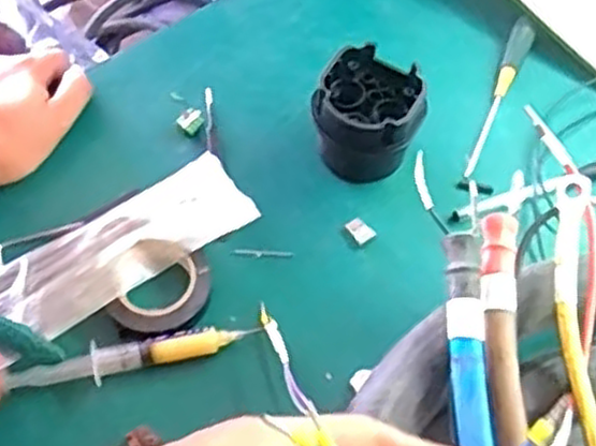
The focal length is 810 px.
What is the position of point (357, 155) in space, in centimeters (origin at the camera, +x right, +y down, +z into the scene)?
(4.0, -4.6, 55.2)

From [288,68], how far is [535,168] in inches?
8.04

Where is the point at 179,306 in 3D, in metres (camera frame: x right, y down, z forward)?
(-0.076, 0.053, 0.517)

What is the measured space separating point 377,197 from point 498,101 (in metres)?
0.128

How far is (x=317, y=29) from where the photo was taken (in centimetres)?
66.2

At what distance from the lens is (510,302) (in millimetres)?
445

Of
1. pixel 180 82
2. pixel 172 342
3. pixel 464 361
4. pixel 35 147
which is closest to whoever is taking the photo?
pixel 464 361

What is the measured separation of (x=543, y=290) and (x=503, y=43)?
251mm

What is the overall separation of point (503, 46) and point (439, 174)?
0.420ft

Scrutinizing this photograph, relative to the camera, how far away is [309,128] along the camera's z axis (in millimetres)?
611

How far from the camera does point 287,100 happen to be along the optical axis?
62.7cm

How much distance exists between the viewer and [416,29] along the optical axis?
2.154 feet

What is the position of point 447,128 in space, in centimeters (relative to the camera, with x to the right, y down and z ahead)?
(11.2, -7.1, 61.2)

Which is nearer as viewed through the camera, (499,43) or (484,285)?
(484,285)

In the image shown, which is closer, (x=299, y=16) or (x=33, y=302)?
(x=33, y=302)

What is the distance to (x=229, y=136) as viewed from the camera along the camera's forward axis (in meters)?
0.601

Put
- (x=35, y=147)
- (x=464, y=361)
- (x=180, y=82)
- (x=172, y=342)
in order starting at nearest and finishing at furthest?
1. (x=464, y=361)
2. (x=172, y=342)
3. (x=35, y=147)
4. (x=180, y=82)

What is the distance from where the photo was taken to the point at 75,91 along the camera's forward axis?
590 millimetres

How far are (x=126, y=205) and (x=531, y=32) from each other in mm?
341

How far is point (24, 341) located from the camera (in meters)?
0.490

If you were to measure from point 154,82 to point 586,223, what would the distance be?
13.16 inches

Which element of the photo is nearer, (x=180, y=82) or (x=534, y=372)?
(x=534, y=372)

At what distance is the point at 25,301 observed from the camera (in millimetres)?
517
